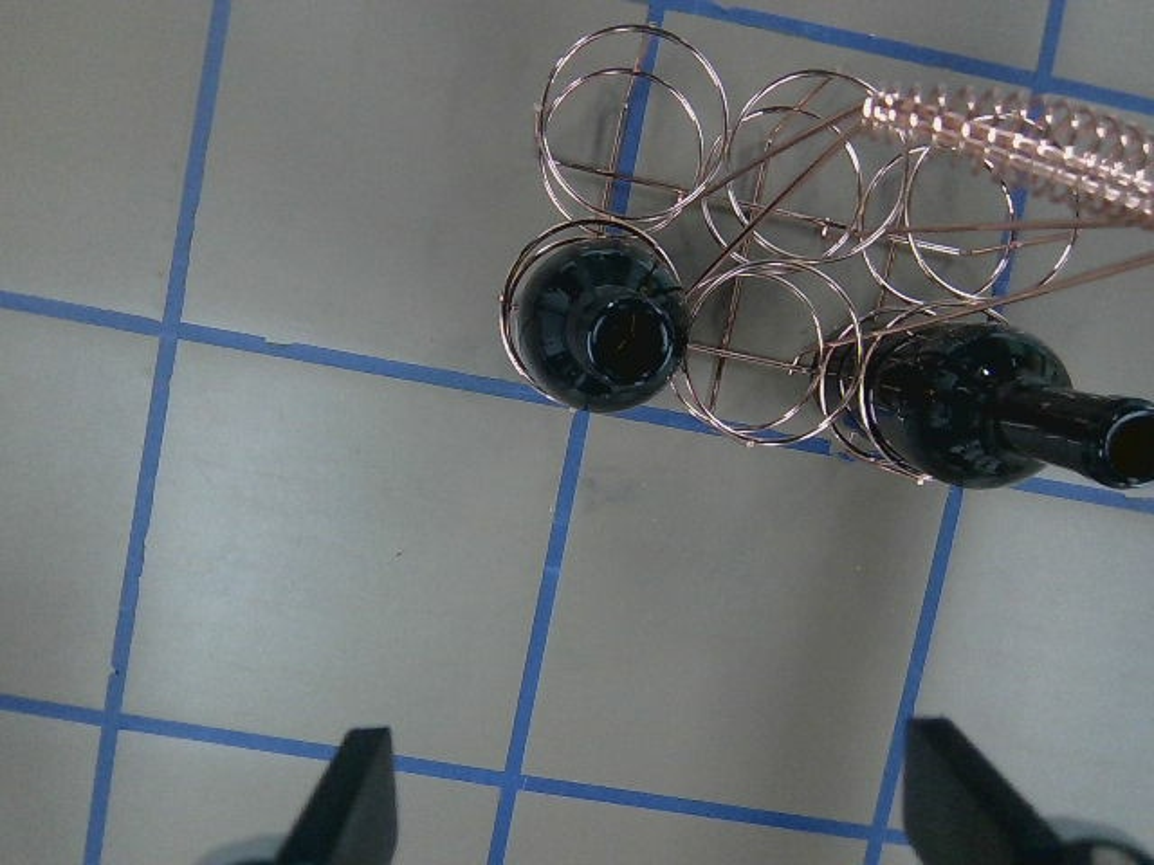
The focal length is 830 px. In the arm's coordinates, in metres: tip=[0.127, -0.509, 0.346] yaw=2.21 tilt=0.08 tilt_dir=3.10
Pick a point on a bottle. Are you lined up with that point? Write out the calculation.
Bottle: at (603, 319)
Spot straight below the gripper: (576, 510)
Offset right in the image ≈ 0.000 m
Offset up in the image ≈ 0.089 m
Image right, in the arm's axes = (cos(yaw), sin(yaw)) = (cos(2.21), sin(2.21)) = (-0.597, 0.803)
Image up, in the arm's axes = (-sin(yaw), cos(yaw)) = (-0.803, -0.597)
Move = offset right × image right + offset up × image up = 0.000 × (-0.597, 0.803) + 0.089 × (-0.803, -0.597) = (-0.071, -0.053) m
Target = tip + move = (0.127, -0.509) + (-0.071, -0.053) = (0.056, -0.562) m
Distance to move = √((-0.071)² + (-0.053)²) = 0.089 m
Lined up (within 0.02 m)? 0.089 ≥ 0.02, so no
